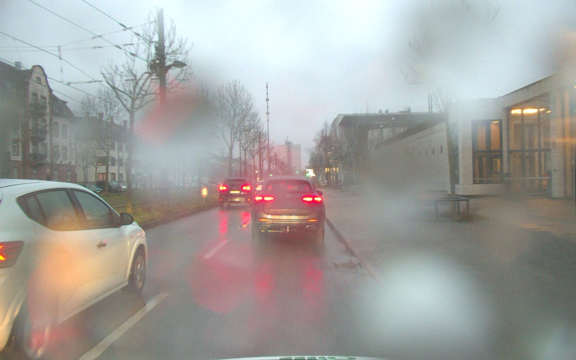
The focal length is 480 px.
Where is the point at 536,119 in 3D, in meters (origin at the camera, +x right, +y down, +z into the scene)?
(18.45, -4.12, 36.63)

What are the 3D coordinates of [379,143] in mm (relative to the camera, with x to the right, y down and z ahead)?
(8780, -3271, 49038)

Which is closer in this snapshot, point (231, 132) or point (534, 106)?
point (534, 106)

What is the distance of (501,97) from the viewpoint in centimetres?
2845

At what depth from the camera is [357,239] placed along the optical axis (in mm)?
11950

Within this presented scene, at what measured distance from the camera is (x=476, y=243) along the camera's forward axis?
1039 centimetres

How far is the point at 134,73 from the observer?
17.3m

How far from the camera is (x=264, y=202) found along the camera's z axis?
448 inches

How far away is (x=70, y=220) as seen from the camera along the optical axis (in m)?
4.53

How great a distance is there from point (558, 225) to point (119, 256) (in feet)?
37.2

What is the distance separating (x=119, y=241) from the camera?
566 cm

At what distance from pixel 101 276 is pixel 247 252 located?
20.3 ft

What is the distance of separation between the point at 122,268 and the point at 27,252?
2.01 m

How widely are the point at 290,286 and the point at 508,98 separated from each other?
21685mm

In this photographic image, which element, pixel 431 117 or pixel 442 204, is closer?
pixel 442 204

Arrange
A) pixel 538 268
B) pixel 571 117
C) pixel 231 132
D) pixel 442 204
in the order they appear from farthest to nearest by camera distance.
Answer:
1. pixel 231 132
2. pixel 571 117
3. pixel 442 204
4. pixel 538 268

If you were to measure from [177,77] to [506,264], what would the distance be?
14041 millimetres

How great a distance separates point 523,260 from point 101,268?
674 centimetres

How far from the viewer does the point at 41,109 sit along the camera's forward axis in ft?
103

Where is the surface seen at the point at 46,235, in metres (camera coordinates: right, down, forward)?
(-2.01, 0.45, 3.95)

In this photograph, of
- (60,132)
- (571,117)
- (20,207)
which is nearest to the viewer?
(20,207)

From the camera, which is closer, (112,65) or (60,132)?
(112,65)

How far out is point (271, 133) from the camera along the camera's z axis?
11274 mm
